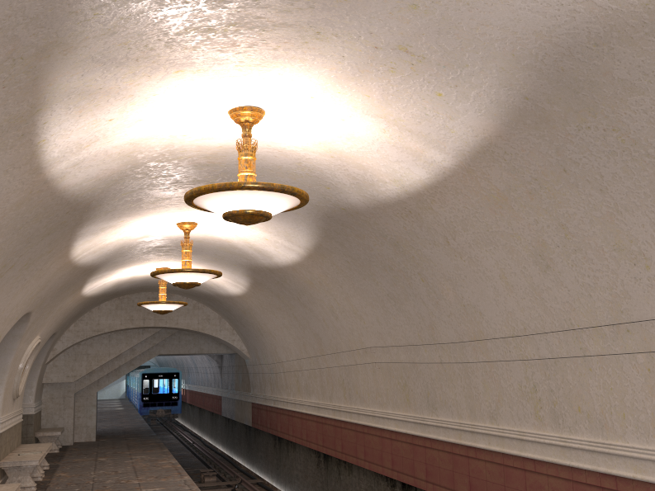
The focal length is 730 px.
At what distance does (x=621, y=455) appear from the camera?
18.9ft

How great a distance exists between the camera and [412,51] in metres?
4.77

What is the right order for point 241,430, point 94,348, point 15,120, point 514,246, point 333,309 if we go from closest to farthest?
point 15,120 < point 514,246 < point 333,309 < point 94,348 < point 241,430

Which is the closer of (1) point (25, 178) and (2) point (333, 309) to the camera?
(1) point (25, 178)

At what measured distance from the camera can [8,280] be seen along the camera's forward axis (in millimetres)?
8210

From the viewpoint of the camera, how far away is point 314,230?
31.1ft

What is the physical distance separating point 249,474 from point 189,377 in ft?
55.5

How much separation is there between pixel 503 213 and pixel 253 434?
16366mm

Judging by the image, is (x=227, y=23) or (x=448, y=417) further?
(x=448, y=417)

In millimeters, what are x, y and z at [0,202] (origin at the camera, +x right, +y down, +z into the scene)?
(-2522, -331, 5722)

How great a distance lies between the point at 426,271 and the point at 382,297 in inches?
65.3

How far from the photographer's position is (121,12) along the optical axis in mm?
3918

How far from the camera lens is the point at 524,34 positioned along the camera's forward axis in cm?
422

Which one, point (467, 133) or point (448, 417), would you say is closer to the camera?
point (467, 133)

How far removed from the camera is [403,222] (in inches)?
300

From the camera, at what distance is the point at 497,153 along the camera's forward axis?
554 centimetres

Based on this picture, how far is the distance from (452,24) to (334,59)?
99 centimetres

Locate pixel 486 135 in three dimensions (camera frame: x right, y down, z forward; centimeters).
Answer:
(118, -82, 542)

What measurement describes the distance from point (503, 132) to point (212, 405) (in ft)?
81.8

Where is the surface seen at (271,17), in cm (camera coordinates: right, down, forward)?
(-34, -138, 445)

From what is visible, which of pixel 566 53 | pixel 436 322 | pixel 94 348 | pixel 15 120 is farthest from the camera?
pixel 94 348

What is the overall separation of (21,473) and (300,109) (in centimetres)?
937

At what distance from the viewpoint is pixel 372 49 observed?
4.84 meters
